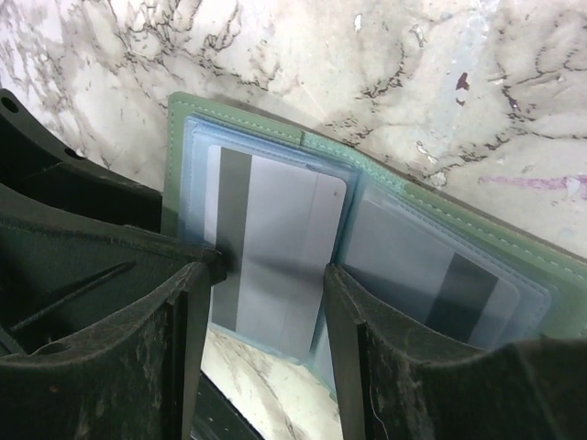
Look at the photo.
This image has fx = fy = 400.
Please tell me the depth of the grey credit card at (282,230) as seen from the camera.
A) 15.1 cm
B) 72.7 cm
C) 33.1 cm
D) 6.9 cm
Answer: A)
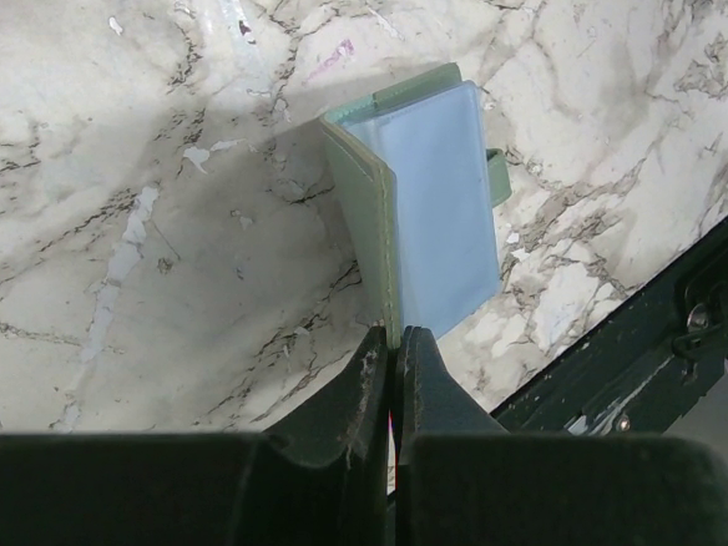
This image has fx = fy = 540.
Please tell me the depth of the card holder at (429,201) as seen from the camera.
A) 12.1 cm
B) 21.0 cm
Answer: B)
